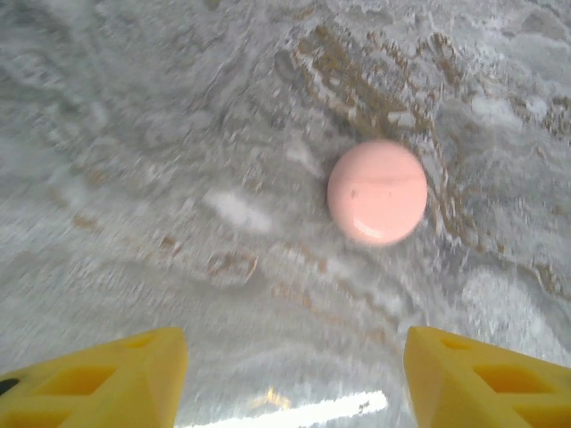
Report the depth value at the pink round case @ 377,192. Report lengths in cm.
15.6 cm.
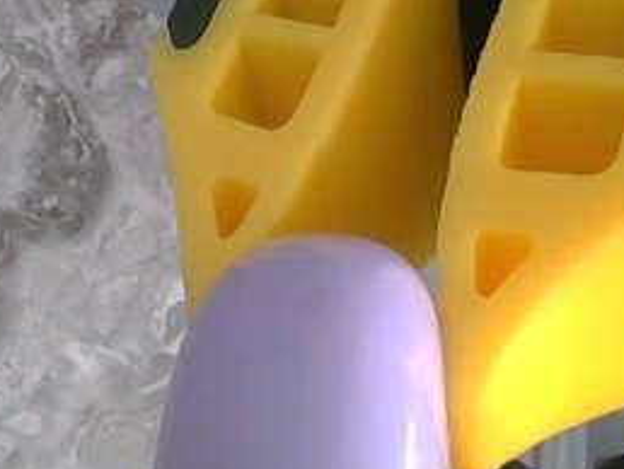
Report the depth value at the surface at 347,346. Report lengths in cm.
6.6 cm.
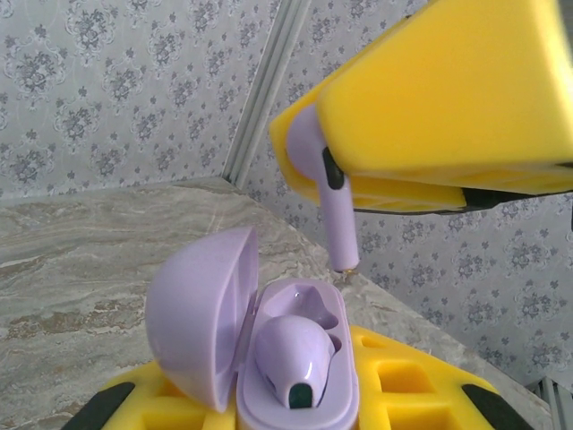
Report the depth value at the held earbud @ 337,219. Report lengths in cm.
6.1 cm.
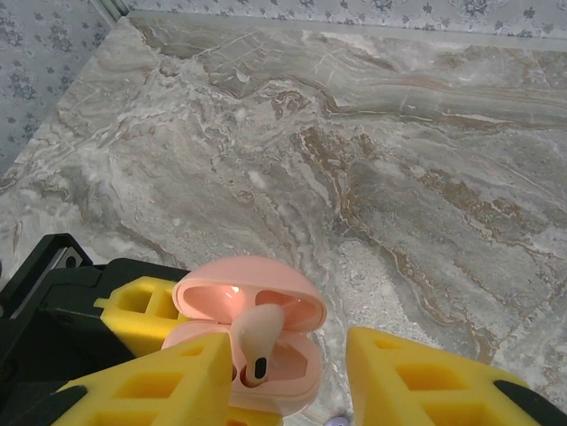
Report the depth value at the pink earbud @ 257,340. Report lengths in cm.
10.6 cm.
